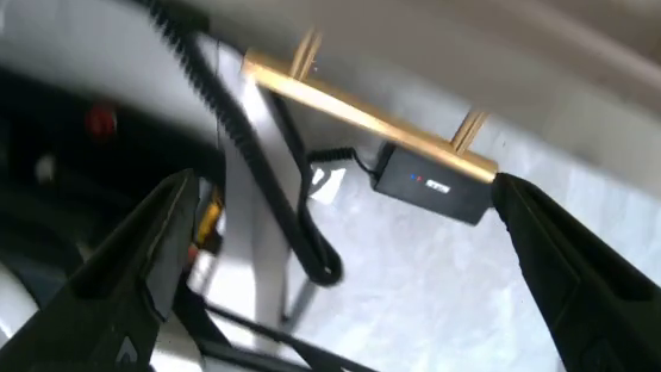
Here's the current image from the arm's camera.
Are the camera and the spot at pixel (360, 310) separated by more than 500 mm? yes
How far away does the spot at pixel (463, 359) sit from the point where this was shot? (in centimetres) 88.8
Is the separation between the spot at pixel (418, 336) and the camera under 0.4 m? no
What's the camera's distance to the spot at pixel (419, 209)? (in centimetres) 72.6
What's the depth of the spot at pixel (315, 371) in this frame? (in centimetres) 26.2
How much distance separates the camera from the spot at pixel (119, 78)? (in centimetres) 39.5
